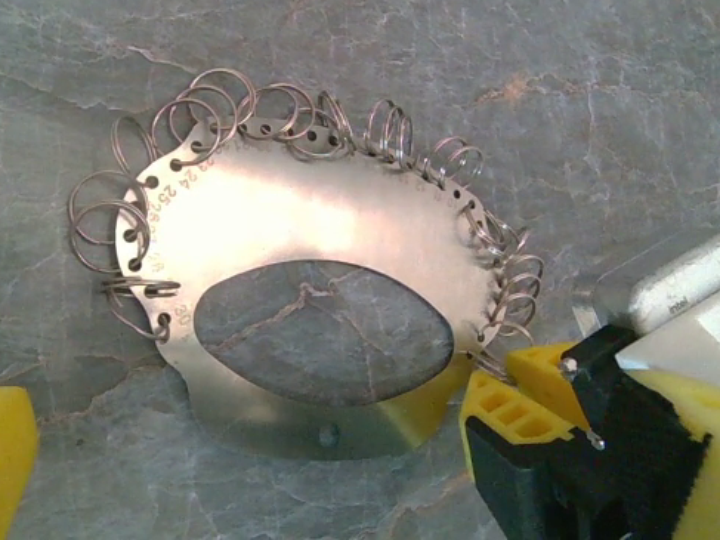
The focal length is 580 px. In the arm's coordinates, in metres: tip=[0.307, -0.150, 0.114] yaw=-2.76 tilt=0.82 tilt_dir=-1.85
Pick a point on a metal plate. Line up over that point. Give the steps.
Metal plate: at (253, 207)
Going straight down, the gripper lands at: (139, 345)
Gap right in the image ≈ 0.038 m
Gap up in the image ≈ 0.045 m
Image right, in the arm's axes = (cos(yaw), sin(yaw)) = (cos(-2.76), sin(-2.76)) = (-0.928, -0.372)
Image up, in the arm's axes = (-sin(yaw), cos(yaw)) = (0.372, -0.928)
Move = gap right × image right + gap up × image up = 0.038 × (-0.928, -0.372) + 0.045 × (0.372, -0.928) = (-0.019, -0.056) m
New position = tip + move = (0.307, -0.150) + (-0.019, -0.056) = (0.288, -0.206) m
Distance to move = √((-0.019)² + (-0.056)²) = 0.059 m
Already lined up (within 0.02 m)? 0.059 ≥ 0.02, so no
